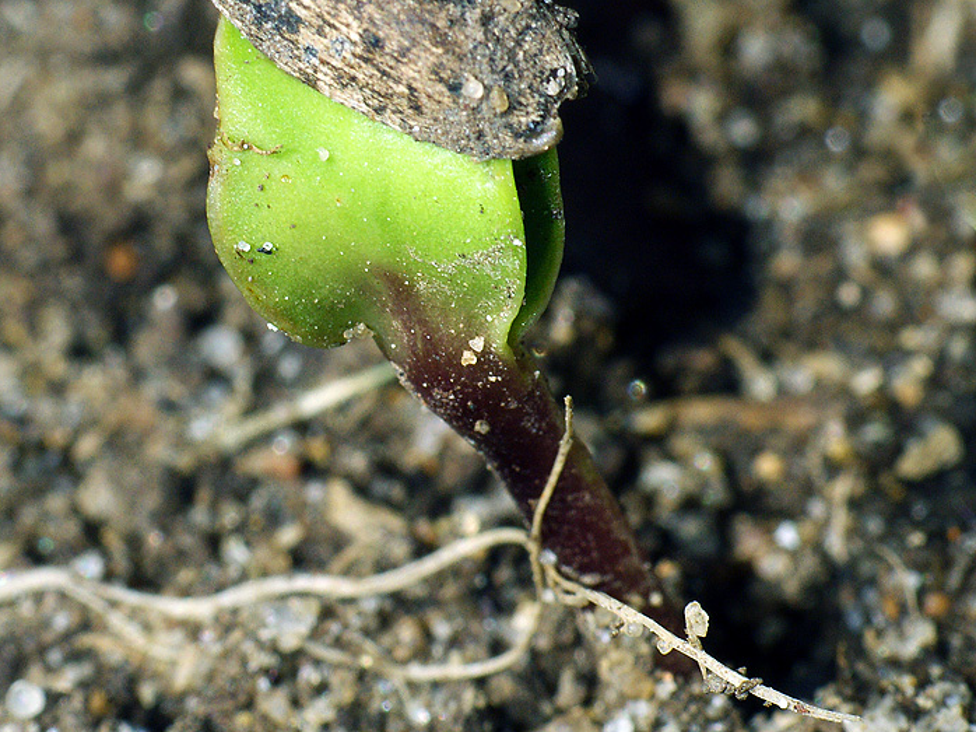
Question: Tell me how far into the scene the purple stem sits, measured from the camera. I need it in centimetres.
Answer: 4.5

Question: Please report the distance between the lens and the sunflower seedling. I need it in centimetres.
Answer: 4.0

